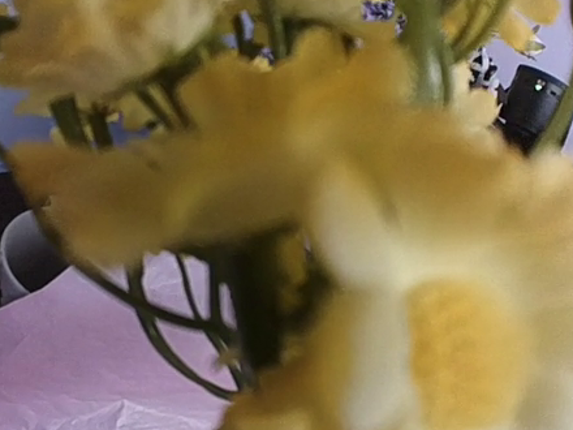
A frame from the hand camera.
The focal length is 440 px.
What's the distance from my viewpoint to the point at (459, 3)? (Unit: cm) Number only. 6.0
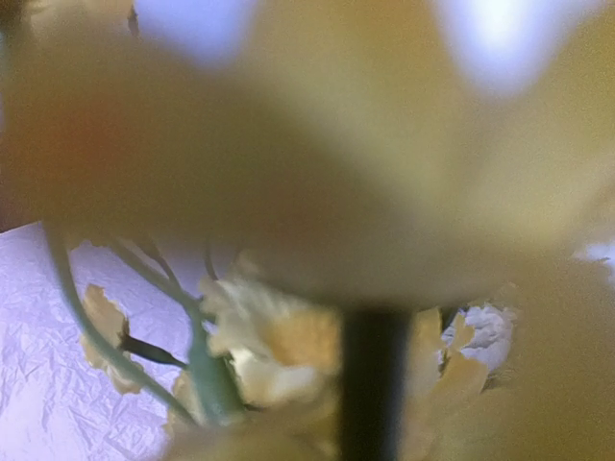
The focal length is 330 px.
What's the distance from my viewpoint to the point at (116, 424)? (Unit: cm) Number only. 30.1
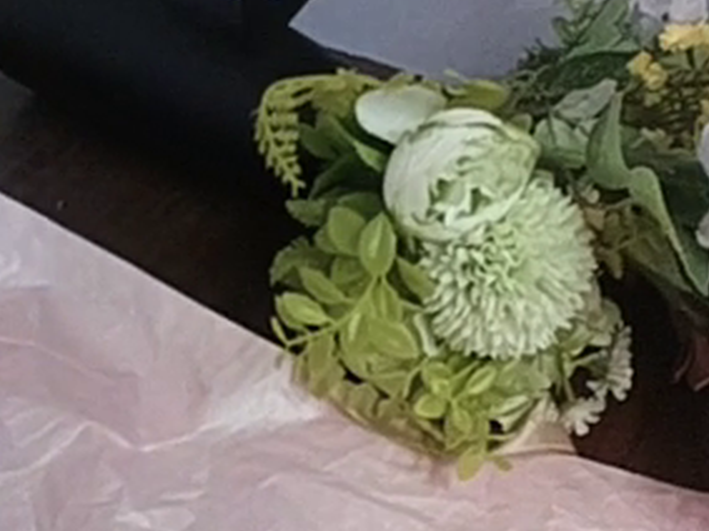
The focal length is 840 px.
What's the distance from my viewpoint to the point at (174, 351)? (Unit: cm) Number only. 27.9
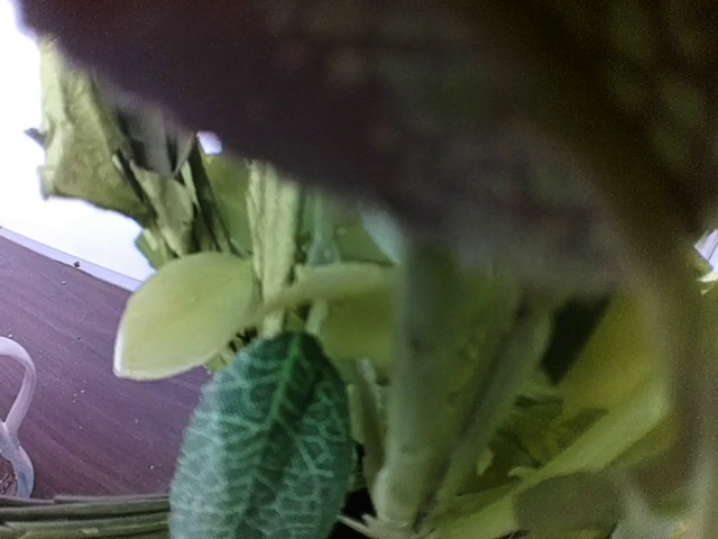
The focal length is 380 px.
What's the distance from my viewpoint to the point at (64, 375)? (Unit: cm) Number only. 28.1
